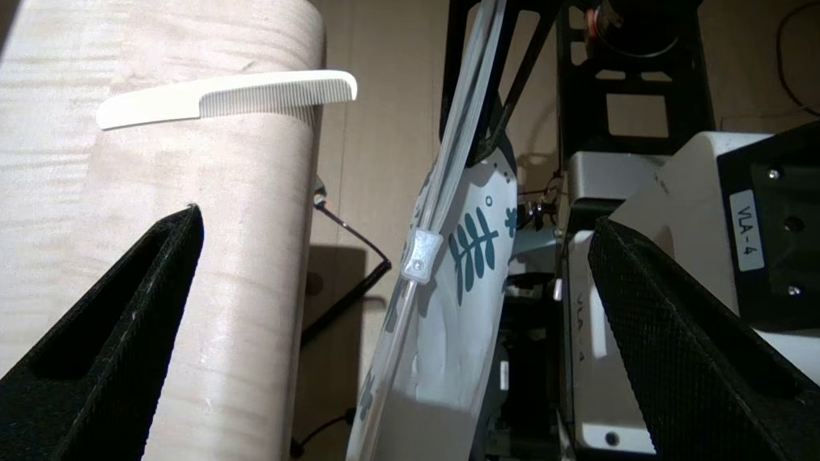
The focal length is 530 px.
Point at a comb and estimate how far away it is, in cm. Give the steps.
Location: (225, 98)
Opposite edges: (96, 110), (356, 84)
Apparent size = sqrt((356 - 96)^2 + (110 - 84)^2) = 261 px
Real size ≈ 17.0 cm
Depth = focal length * real size / apparent size = 530 * 17.0 / 261 = 34.5 cm
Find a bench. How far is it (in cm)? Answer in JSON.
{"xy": [40, 189], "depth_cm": 32.1}
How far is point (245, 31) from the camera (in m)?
0.362
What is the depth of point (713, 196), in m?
0.274
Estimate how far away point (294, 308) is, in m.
0.326
